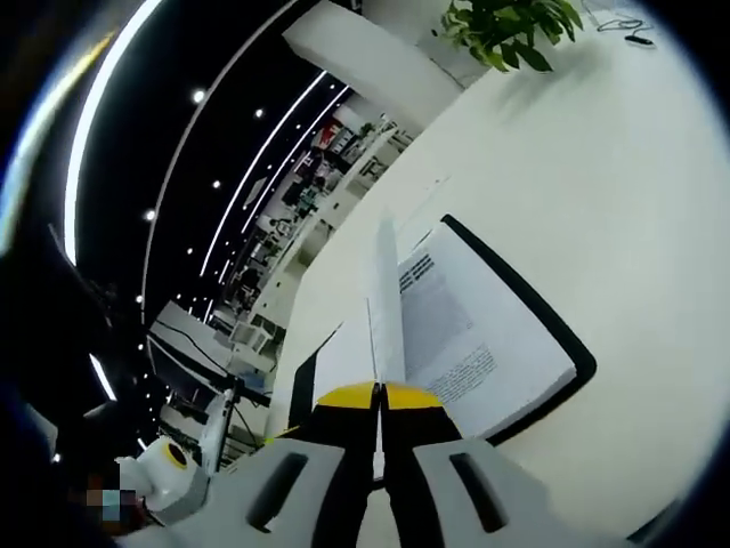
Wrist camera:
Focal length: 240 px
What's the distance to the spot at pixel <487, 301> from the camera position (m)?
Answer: 0.21 metres.
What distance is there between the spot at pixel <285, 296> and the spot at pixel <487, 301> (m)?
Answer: 2.68 metres.
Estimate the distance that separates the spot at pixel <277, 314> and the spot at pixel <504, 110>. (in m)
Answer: 2.88 metres.
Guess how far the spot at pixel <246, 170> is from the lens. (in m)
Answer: 4.31 metres.
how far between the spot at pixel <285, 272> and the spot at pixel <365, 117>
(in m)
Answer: 5.29 metres.
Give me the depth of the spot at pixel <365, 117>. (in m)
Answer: 5.50 metres.
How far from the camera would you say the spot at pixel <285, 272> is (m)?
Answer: 2.59 metres.
